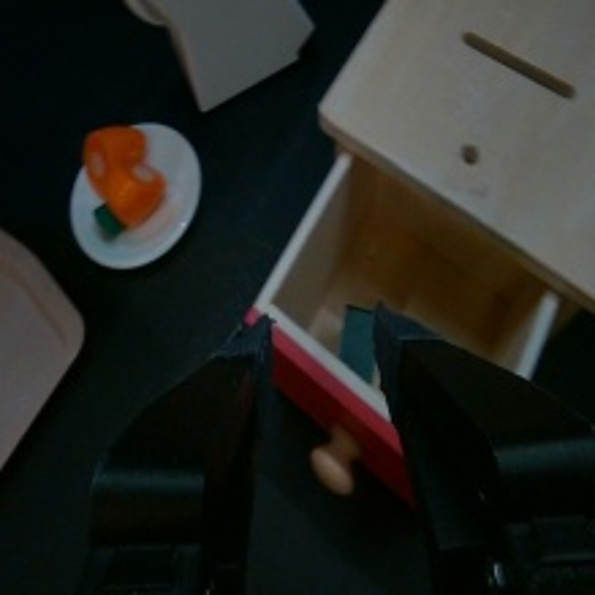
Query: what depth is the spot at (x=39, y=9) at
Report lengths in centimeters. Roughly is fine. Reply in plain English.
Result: Measured from the camera, the spot at (x=39, y=9) is 43 centimeters away.
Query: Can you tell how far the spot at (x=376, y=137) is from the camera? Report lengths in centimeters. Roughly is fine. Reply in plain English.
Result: The spot at (x=376, y=137) appears at a camera distance of 21 centimeters.
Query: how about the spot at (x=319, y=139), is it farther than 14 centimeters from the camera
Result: Yes
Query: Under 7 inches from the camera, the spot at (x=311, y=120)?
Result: No
